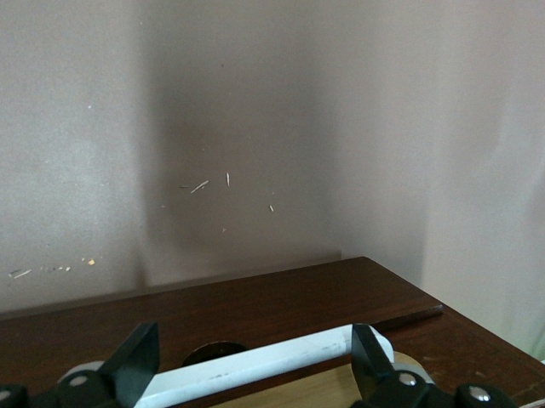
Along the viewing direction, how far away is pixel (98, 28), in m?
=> I'd say 0.220 metres.
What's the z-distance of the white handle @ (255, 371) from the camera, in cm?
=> 16.0 centimetres or so.
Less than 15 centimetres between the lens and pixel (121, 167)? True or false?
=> false
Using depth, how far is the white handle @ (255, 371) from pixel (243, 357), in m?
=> It's about 0.009 metres.
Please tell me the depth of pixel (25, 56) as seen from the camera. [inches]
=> Depth: 8.3 inches.
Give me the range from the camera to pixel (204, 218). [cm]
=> It's 27.2 centimetres away.
